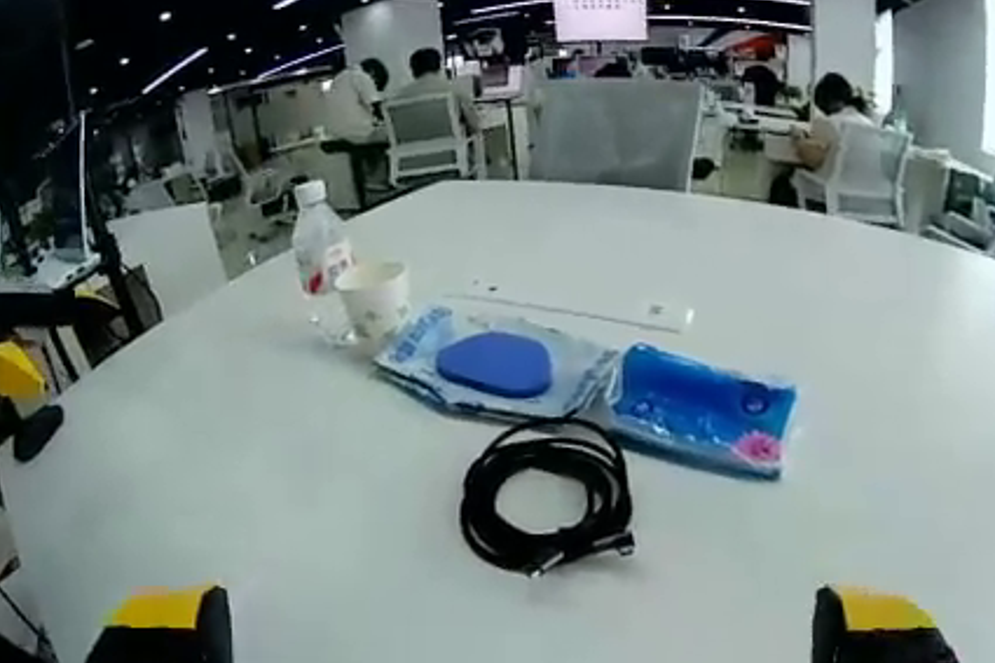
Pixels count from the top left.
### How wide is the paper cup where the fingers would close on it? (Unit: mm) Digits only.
65

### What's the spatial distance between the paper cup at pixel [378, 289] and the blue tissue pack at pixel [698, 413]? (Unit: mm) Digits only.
308

